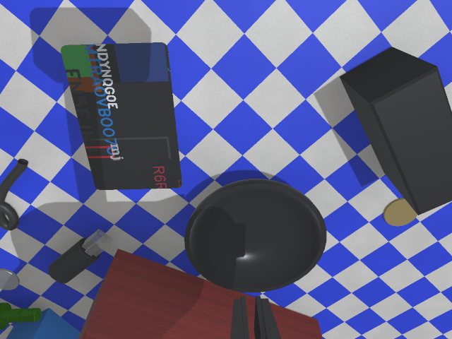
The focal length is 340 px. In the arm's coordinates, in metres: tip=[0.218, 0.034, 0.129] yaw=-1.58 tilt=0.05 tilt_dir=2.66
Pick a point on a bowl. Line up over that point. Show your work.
Bowl: at (255, 236)
Going straight down, the gripper lands at: (240, 185)
Gap right in the image ≈ 0.011 m
Gap up in the image ≈ -0.048 m
Image right, in the arm's axes = (cos(yaw), sin(yaw)) = (cos(-1.58), sin(-1.58)) = (-0.009, -1.000)
Image up, in the arm's axes = (-sin(yaw), cos(yaw)) = (1.000, -0.009)
Move = gap right × image right + gap up × image up = 0.011 × (-0.009, -1.000) + (-0.048) × (1.000, -0.009) = (-0.048, -0.011) m
Goal = tip + move = (0.218, 0.034) + (-0.048, -0.011) = (0.170, 0.023) m
Distance to move = √((-0.048)² + (-0.011)²) = 0.049 m
Lined up before the move (within 0.02 m)? 0.049 ≥ 0.02, so no
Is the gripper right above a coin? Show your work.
Coin: at (399, 212)
Going straight down, the gripper lands at: (240, 185)
Gap right in the image ≈ 0.103 m
Gap up in the image ≈ -0.031 m
Image right, in the arm's axes = (cos(yaw), sin(yaw)) = (cos(-1.58), sin(-1.58)) = (-0.009, -1.000)
Image up, in the arm's axes = (-sin(yaw), cos(yaw)) = (1.000, -0.009)
Move = gap right × image right + gap up × image up = 0.103 × (-0.009, -1.000) + (-0.031) × (1.000, -0.009) = (-0.032, -0.103) m
Goal = tip + move = (0.218, 0.034) + (-0.032, -0.103) = (0.186, -0.069) m
Distance to move = √((-0.032)² + (-0.103)²) = 0.108 m
Lined up (within 0.02 m)? 0.108 ≥ 0.02, so no
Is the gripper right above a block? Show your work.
Block: at (406, 124)
Going straight down, the gripper lands at: (240, 185)
Gap right in the image ≈ 0.068 m
Gap up in the image ≈ 0.048 m
Image right, in the arm's axes = (cos(yaw), sin(yaw)) = (cos(-1.58), sin(-1.58)) = (-0.009, -1.000)
Image up, in the arm's axes = (-sin(yaw), cos(yaw)) = (1.000, -0.009)
Move = gap right × image right + gap up × image up = 0.068 × (-0.009, -1.000) + 0.048 × (1.000, -0.009) = (0.047, -0.068) m
Goal = tip + move = (0.218, 0.034) + (0.047, -0.068) = (0.265, -0.034) m
Distance to move = √(0.047² + (-0.068)²) = 0.083 m
Lined up (within 0.02 m)? 0.083 ≥ 0.02, so no
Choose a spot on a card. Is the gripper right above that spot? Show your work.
Card: at (126, 114)
Going straight down, the gripper lands at: (240, 185)
Gap right in the image ≈ -0.063 m
Gap up in the image ≈ 0.036 m
Image right, in the arm's axes = (cos(yaw), sin(yaw)) = (cos(-1.58), sin(-1.58)) = (-0.009, -1.000)
Image up, in the arm's axes = (-sin(yaw), cos(yaw)) = (1.000, -0.009)
Move = gap right × image right + gap up × image up = -0.063 × (-0.009, -1.000) + 0.036 × (1.000, -0.009) = (0.037, 0.063) m
Goal = tip + move = (0.218, 0.034) + (0.037, 0.063) = (0.255, 0.097) m
Distance to move = √(0.037² + 0.063²) = 0.073 m
Lined up (within 0.02 m)? 0.073 ≥ 0.02, so no
